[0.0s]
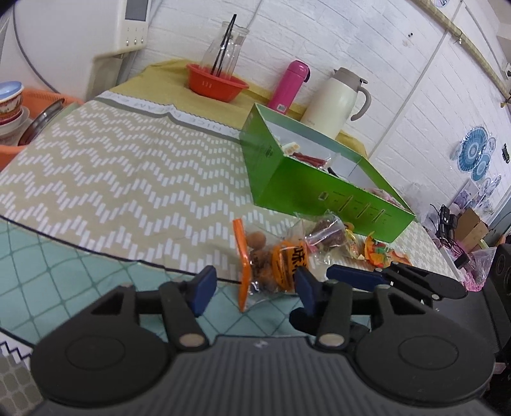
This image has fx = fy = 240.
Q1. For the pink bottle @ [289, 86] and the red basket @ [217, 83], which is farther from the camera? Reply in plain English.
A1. Comparing the red basket @ [217, 83] and the pink bottle @ [289, 86], the more distant object is the pink bottle.

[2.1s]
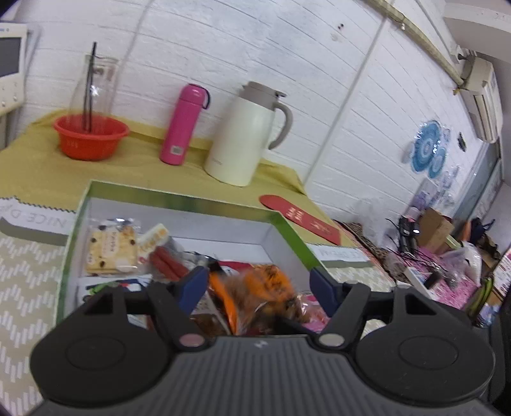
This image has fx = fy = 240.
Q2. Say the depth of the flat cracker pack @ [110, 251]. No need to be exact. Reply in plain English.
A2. The depth at the flat cracker pack @ [110, 251] is 22 centimeters.

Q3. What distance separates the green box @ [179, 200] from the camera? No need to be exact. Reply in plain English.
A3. From where the picture was taken, the green box @ [179, 200] is about 29 centimeters away.

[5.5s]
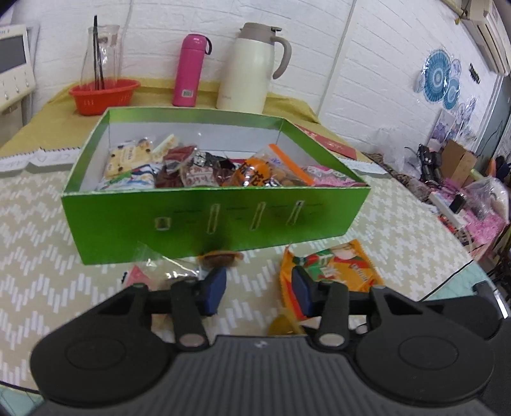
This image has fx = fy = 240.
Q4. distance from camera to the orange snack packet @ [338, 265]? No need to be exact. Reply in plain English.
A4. The orange snack packet @ [338, 265] lies at roughly 20 centimeters from the camera.

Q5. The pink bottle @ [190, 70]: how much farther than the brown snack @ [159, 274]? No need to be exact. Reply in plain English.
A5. The camera's distance to the pink bottle @ [190, 70] is greater than its distance to the brown snack @ [159, 274] by 33 centimeters.

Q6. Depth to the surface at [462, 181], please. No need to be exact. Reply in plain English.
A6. The surface at [462, 181] has a depth from the camera of 117 centimeters.

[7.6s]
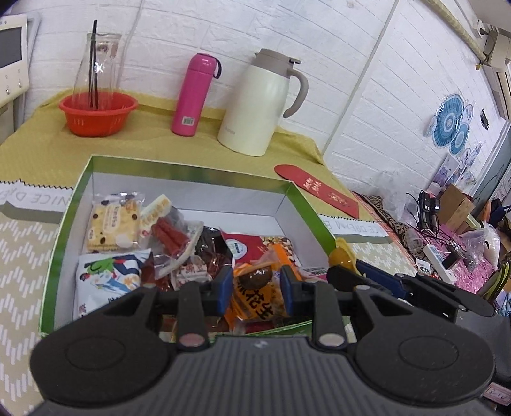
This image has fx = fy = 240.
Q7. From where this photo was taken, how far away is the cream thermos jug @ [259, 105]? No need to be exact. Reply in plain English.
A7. From the lens, the cream thermos jug @ [259, 105] is about 50 centimeters away.

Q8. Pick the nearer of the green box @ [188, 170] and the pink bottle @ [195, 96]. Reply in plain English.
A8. Between the pink bottle @ [195, 96] and the green box @ [188, 170], the nearer to the camera turns out to be the green box.

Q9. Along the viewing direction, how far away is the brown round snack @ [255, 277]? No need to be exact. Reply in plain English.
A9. From the lens, the brown round snack @ [255, 277] is about 18 centimeters away.

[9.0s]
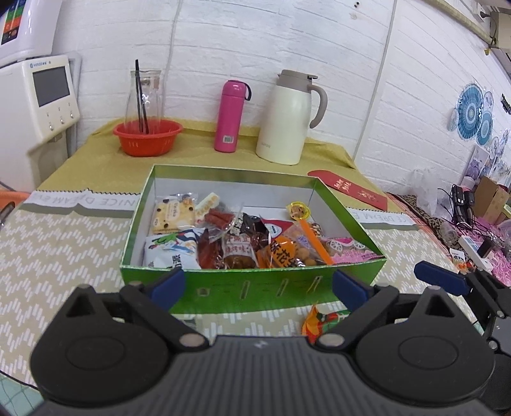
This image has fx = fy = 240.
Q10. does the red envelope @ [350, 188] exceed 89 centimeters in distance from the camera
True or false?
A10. False

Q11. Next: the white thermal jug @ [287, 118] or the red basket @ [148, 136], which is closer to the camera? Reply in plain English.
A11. Checking the white thermal jug @ [287, 118] against the red basket @ [148, 136], the one with less depth is the red basket.

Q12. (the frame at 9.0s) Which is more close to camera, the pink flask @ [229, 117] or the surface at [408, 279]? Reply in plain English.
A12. When the pink flask @ [229, 117] and the surface at [408, 279] are compared by distance to the camera, the closer is the surface at [408, 279].

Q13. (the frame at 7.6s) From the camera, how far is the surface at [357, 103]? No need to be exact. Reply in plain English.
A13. The camera is separated from the surface at [357, 103] by 69 centimeters.

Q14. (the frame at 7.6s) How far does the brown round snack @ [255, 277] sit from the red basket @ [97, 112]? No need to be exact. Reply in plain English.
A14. Going straight from the red basket @ [97, 112] to the brown round snack @ [255, 277] covers 40 centimeters.

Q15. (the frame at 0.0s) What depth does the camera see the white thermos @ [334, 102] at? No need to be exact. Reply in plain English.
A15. The estimated depth of the white thermos @ [334, 102] from the camera is 66 centimeters.

